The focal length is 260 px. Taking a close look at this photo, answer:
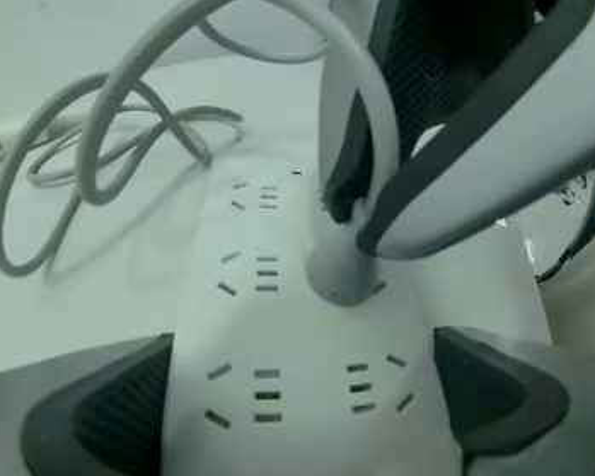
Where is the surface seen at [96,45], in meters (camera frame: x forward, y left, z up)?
(0.243, 0.279, 0.251)

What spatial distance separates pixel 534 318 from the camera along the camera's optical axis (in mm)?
118

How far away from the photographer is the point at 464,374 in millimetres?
68

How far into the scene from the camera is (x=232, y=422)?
0.231 ft

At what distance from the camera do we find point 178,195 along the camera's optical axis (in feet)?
0.53

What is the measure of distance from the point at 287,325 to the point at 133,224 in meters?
0.11

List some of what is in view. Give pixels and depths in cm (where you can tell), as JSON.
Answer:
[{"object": "grey round plug", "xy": [345, 268]}, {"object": "white slotted plastic power strip", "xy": [275, 302], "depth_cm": 9.8}]

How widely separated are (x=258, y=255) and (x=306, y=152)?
0.440 ft

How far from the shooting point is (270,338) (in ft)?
0.29

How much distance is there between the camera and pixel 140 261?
0.13m

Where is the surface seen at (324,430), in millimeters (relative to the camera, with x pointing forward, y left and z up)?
(69, -7, -59)

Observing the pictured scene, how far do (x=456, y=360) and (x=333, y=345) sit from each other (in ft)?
0.14

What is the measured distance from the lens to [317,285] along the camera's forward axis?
9.8 centimetres

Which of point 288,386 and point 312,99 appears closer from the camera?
point 288,386

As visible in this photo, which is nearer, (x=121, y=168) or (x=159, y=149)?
(x=121, y=168)

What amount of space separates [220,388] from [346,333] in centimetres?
4.7

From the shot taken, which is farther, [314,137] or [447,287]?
[314,137]

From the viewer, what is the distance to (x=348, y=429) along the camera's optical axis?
0.07 meters
